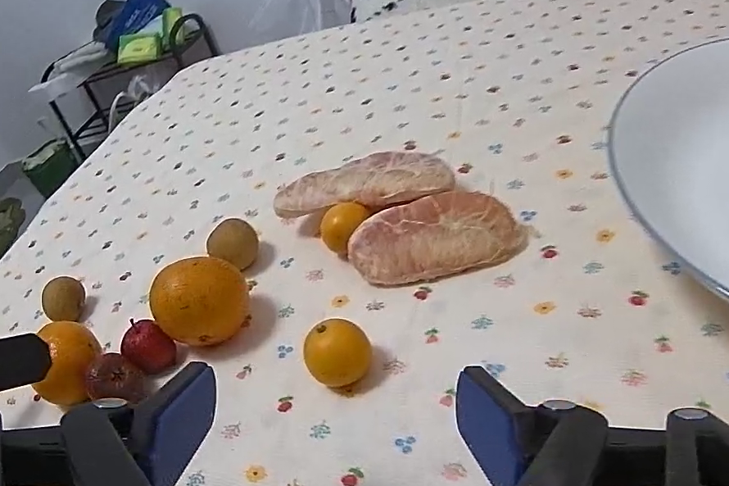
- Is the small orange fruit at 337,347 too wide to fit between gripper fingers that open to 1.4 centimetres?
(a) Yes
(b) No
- a
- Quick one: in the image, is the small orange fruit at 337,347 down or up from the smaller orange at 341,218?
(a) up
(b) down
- b
